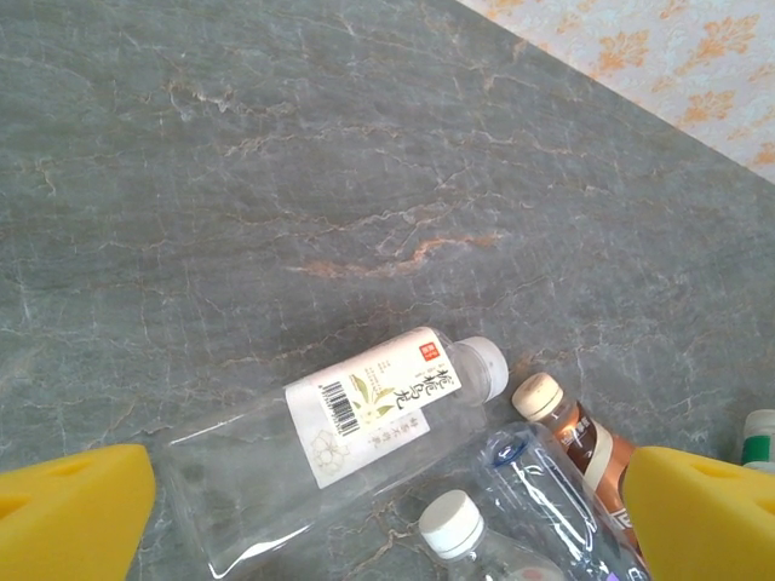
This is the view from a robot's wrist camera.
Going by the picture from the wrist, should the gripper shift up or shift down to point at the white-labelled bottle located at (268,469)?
Shift down.
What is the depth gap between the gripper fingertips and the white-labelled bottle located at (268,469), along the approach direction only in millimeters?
Still 83mm.
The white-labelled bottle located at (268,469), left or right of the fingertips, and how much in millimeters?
I'd say 52mm left.
